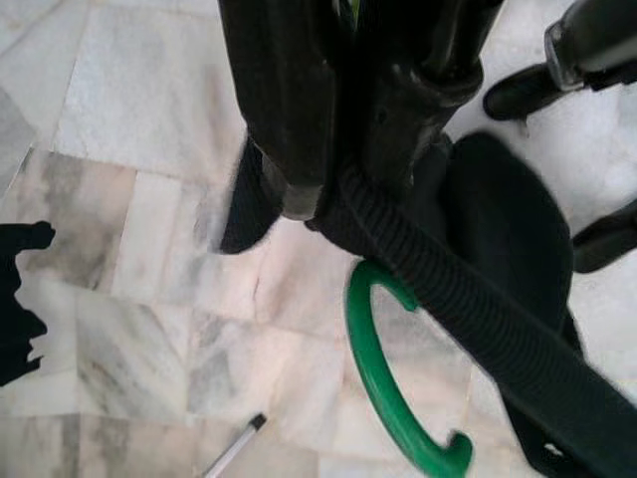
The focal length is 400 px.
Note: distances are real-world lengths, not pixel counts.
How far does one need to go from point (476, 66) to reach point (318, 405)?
83.5cm

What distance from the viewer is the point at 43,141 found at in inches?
32.51

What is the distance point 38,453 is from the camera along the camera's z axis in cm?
101.2

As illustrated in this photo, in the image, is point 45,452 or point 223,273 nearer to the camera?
point 223,273

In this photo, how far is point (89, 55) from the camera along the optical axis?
766mm

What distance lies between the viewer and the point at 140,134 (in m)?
0.78

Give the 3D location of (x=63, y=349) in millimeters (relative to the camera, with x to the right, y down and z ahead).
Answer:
(-611, 248, 932)

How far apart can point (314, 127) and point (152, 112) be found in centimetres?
81.0

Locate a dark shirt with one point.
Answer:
(509, 228)

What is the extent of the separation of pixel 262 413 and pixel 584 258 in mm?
687

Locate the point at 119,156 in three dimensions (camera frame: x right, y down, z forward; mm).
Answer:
(-405, -180, 797)

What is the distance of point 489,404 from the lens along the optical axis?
2.410 feet

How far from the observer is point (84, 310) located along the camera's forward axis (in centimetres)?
89.7

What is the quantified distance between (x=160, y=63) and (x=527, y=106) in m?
0.65

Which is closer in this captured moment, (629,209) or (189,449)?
(629,209)

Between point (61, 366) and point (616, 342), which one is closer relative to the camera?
point (616, 342)

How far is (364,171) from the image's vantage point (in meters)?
0.07

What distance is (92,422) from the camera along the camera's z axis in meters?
0.95

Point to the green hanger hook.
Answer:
(383, 383)
